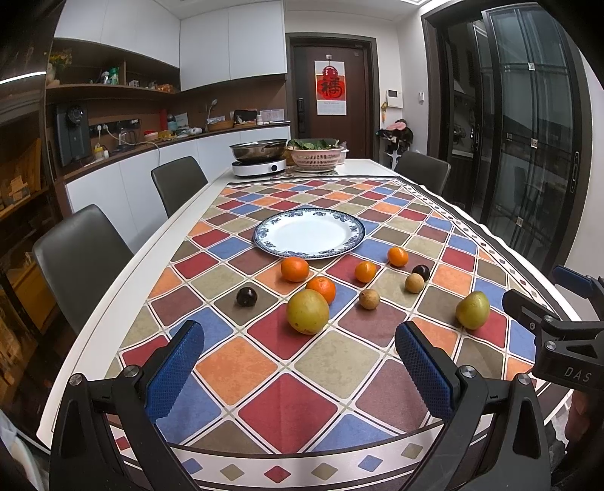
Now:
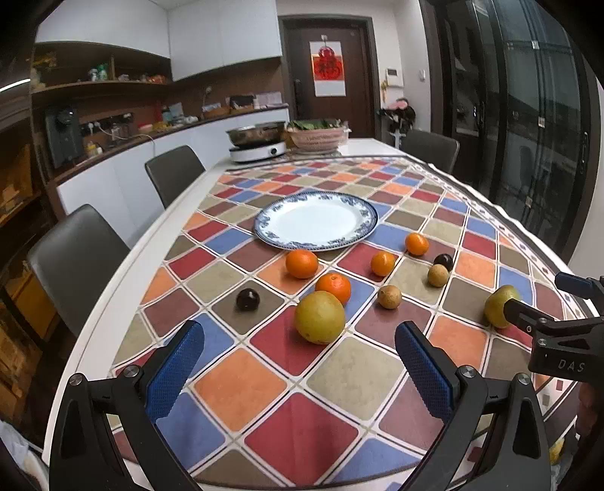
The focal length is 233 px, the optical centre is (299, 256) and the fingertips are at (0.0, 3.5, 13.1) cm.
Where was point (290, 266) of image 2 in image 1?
[284, 271]
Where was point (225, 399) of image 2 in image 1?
[223, 378]
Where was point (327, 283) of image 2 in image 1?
[315, 284]
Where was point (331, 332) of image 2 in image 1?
[317, 324]
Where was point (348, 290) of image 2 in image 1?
[334, 292]
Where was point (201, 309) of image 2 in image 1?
[205, 304]
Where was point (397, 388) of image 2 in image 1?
[372, 374]
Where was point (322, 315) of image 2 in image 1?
[311, 311]
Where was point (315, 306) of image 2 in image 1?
[305, 304]
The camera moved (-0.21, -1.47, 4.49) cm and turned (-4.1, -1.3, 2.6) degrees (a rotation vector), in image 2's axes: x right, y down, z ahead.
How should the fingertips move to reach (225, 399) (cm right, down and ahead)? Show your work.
Match in image 1: (223, 378)
Lens distortion: too large to triangulate
Estimated depth ≈ 17.3 cm
Right of the camera ≈ -6.6 cm
Down from the camera ≈ 12.8 cm
Offset = (right, down, depth) - fingertips = (-6.6, 12.8, 17.3) - (0.0, 3.5, 13.1) = (-6.6, 9.3, 4.2) cm
Would the fingertips close on that exact spot? no
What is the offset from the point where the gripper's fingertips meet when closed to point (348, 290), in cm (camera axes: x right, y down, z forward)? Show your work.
Match in image 1: (334, 292)
Lens distortion: small
Corrected for the turn = (334, 292) rotated by (4.1, 1.3, -2.6) degrees = (340, 273)
Parallax in y = 273 - 290 = -17 px
Pixels from centre = 273 - 256 = 17 px
Depth = (focal length · move down - pixels from centre · move ahead) / parallax = (233 · (-1.47) - 17 · 4.49) / (-17) = (-342.51 - 76.33) / (-17) = -418.84 / (-17) = 24.6 cm
Right of the camera ≈ 5.4 cm
Down from the camera ≈ 3.7 cm
Offset = (right, down, depth) - fingertips = (5.4, 3.7, 24.6) - (0.0, 3.5, 13.1) = (5.4, 0.2, 11.5) cm
Would the fingertips close on that exact spot? no
